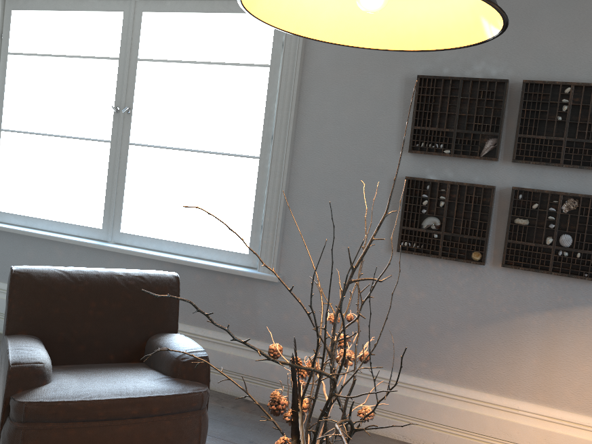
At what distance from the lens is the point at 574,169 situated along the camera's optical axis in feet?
9.74

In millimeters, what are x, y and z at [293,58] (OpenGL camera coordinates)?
(-11, 957, -3517)

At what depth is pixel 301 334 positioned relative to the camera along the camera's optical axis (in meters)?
3.55

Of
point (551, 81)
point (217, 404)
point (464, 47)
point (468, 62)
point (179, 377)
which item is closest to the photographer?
point (464, 47)

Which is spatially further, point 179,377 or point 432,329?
point 432,329

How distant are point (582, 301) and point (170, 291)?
2070 millimetres

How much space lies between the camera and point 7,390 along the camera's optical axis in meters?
2.27

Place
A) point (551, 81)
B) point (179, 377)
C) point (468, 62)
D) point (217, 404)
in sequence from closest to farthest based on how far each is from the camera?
point (179, 377)
point (551, 81)
point (468, 62)
point (217, 404)

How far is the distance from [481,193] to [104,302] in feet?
6.48

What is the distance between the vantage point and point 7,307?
9.03ft

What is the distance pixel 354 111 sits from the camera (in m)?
3.40

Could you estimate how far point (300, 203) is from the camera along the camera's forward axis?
11.6 feet

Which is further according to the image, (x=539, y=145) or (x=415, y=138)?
(x=415, y=138)

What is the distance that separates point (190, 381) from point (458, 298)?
4.87ft

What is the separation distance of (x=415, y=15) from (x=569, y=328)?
225cm

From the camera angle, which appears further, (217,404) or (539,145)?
(217,404)

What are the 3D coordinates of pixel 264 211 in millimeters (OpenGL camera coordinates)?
(-186, 65, -3612)

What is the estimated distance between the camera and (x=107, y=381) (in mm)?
2475

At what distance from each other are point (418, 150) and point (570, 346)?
4.14 ft

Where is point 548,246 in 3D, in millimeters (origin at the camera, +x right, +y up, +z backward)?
(1257, -122, -2965)

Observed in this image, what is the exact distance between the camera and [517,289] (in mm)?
3084

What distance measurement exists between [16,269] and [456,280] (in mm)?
2184

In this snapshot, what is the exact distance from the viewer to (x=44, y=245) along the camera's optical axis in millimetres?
4286
